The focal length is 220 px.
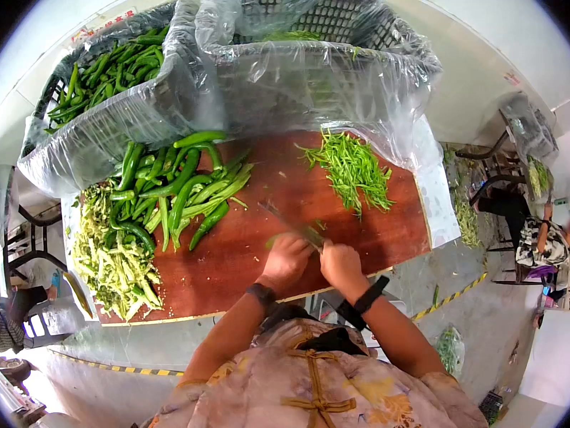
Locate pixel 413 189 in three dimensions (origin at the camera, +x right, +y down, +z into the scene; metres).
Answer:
(0.371, -0.077, 0.556)

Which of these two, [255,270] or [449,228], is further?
[449,228]

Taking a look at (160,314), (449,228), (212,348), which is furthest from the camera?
(449,228)

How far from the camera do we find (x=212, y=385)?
17.5 cm

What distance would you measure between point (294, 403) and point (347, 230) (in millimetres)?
405

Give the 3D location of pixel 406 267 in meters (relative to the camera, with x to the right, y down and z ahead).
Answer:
(0.780, 0.332, 1.227)

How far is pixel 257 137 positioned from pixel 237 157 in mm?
70

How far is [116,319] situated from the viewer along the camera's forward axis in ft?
1.271

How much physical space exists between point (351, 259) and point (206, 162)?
384 mm

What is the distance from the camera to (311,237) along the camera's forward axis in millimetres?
494

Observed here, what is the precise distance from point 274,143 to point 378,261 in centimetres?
39.3

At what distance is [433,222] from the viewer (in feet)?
1.816

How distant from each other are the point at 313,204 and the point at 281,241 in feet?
0.388

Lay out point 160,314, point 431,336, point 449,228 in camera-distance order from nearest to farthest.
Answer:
point 160,314 → point 449,228 → point 431,336

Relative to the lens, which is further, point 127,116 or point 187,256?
point 187,256

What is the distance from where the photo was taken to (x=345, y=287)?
1.209 feet

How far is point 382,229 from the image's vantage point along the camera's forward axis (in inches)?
20.36

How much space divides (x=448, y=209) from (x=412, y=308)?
0.978 meters

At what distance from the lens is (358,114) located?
0.425 metres

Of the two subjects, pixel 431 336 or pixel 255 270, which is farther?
pixel 431 336

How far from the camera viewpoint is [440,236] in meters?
0.551

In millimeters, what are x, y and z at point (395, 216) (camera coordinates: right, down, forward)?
(290, 5, 525)

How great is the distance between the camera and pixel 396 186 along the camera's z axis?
545 millimetres
